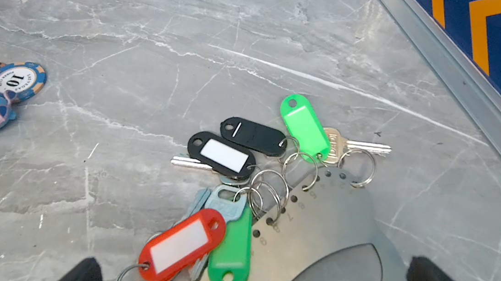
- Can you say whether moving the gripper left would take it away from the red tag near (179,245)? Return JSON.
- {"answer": false}
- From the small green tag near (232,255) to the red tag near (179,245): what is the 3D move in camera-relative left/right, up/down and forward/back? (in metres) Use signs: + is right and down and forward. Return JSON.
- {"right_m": -0.029, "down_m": -0.003, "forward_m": 0.004}
